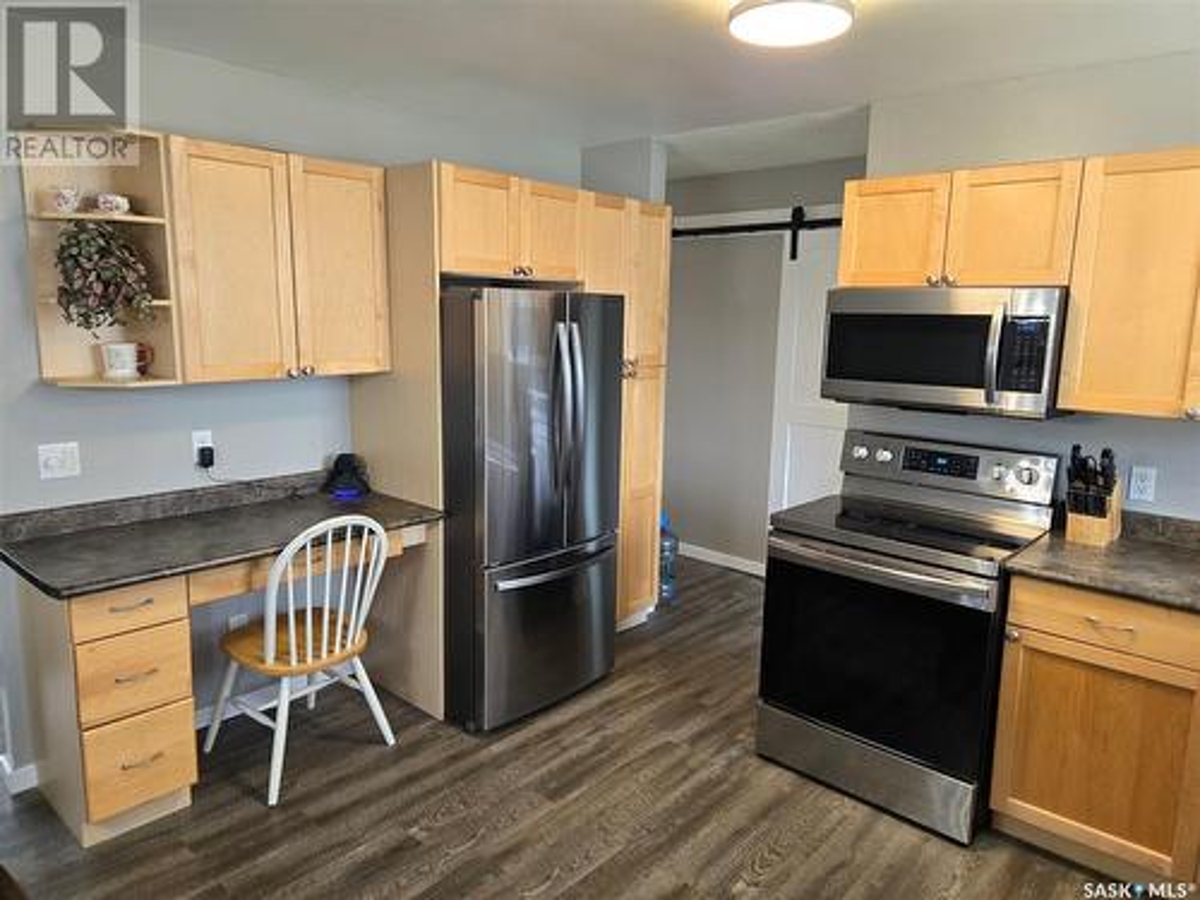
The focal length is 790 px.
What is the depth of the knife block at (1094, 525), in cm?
253.9
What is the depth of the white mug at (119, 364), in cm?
252.5
